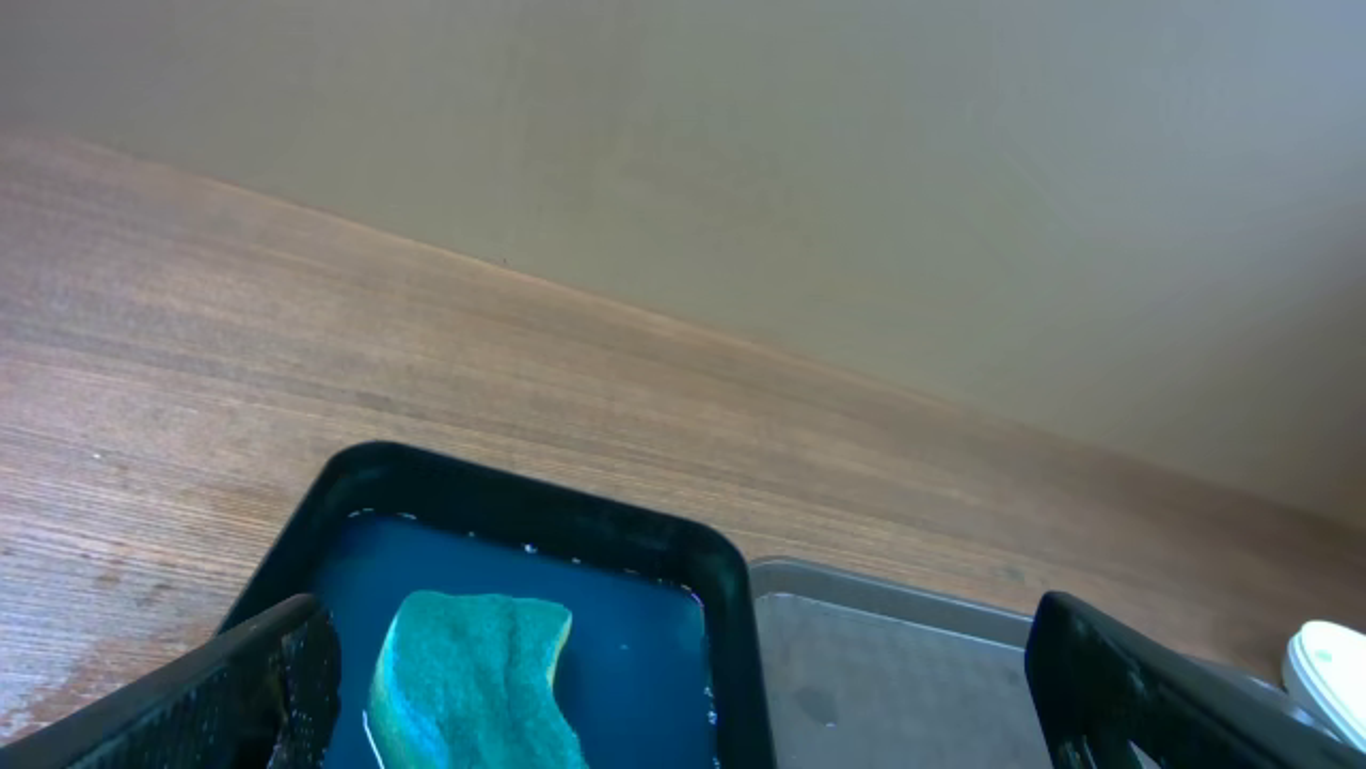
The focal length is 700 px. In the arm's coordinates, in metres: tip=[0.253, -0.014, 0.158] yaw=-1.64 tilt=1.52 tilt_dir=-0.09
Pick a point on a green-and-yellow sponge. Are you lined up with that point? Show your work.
Green-and-yellow sponge: pixel (462, 712)
Where the gripper would land if lowered straight down: below the image
Error right in the image ≈ -0.022 m
Error up in the image ≈ 0.076 m
Image right, in the arm's axes = (cos(yaw), sin(yaw)) = (cos(-1.64), sin(-1.64)) = (-0.069, -0.998)
Image up, in the arm's axes = (-sin(yaw), cos(yaw)) = (0.998, -0.069)
Move = error right × image right + error up × image up = -0.022 × (-0.069, -0.998) + 0.076 × (0.998, -0.069) = (0.077, 0.017) m
Target = tip + move = (0.253, -0.014) + (0.077, 0.017) = (0.330, 0.003) m
Length of the move = √(0.077² + 0.017²) = 0.079 m
Lined up (within 0.02 m)? 0.079 ≥ 0.02, so no
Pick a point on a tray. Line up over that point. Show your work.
Tray: pixel (415, 522)
Where the gripper would land if lowered straight down: below the image
Error right in the image ≈ -0.067 m
Error up in the image ≈ 0.177 m
Image right, in the arm's axes = (cos(yaw), sin(yaw)) = (cos(-1.64), sin(-1.64)) = (-0.069, -0.998)
Image up, in the arm's axes = (-sin(yaw), cos(yaw)) = (0.998, -0.069)
Move = error right × image right + error up × image up = -0.067 × (-0.069, -0.998) + 0.177 × (0.998, -0.069) = (0.181, 0.055) m
Target = tip + move = (0.253, -0.014) + (0.181, 0.055) = (0.434, 0.041) m
Length of the move = √(0.181² + 0.055²) = 0.189 m
Lined up already (within 0.02 m)? 0.189 ≥ 0.02, so no
